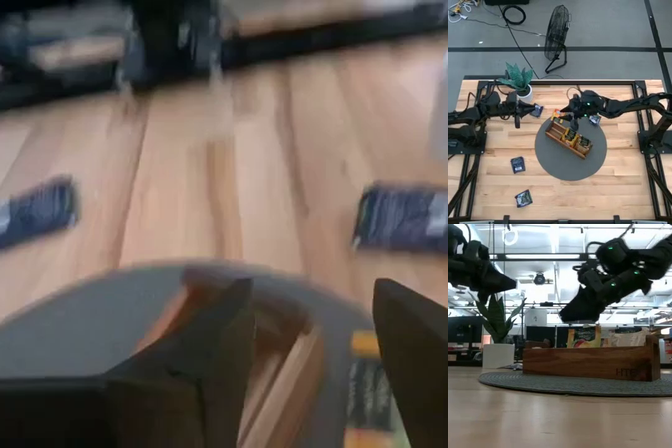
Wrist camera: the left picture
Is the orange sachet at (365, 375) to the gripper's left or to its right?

right

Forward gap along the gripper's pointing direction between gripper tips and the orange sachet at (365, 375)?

8.0 cm

